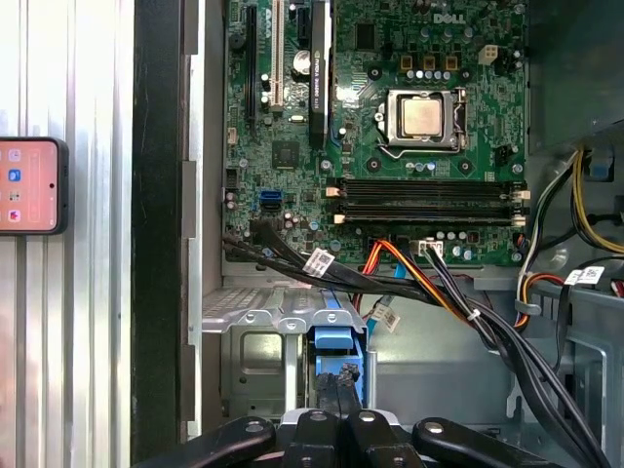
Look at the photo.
the phone at pixel 29,185 to the point at 326,173 straight line:
24.1 centimeters
distance from camera to the point at 368,155:
31.3 centimeters
line length the point at 432,372 to the point at 484,31:
29.0 centimeters
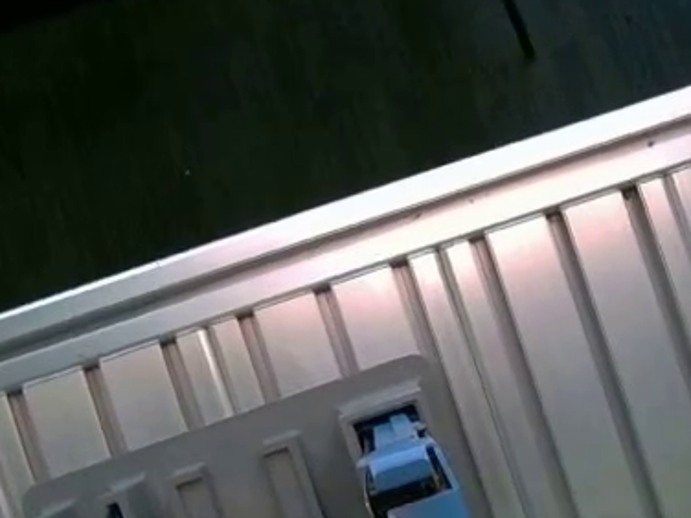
the point at 133,439 to the point at 225,28 straight line:
98.9 centimeters
distance from camera to the point at 131,449:
35.1 centimeters
line length the point at 362,89 to the point at 403,103:
6.9 centimeters
